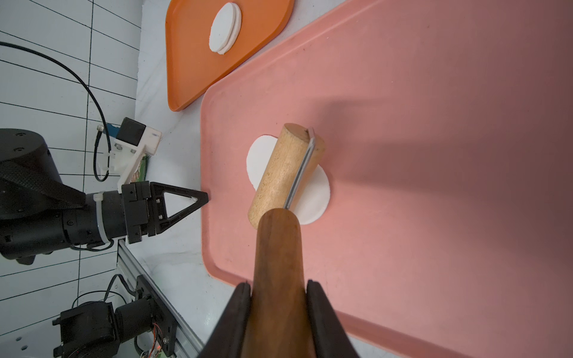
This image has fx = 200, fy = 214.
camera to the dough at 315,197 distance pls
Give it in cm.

~20.7 cm

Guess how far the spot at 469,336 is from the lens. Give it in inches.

~5.3 in

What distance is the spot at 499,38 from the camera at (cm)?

~13.1 cm

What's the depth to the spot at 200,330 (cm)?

~33.5 cm

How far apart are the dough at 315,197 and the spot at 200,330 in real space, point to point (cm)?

~30.4 cm

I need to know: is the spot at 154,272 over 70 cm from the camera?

no

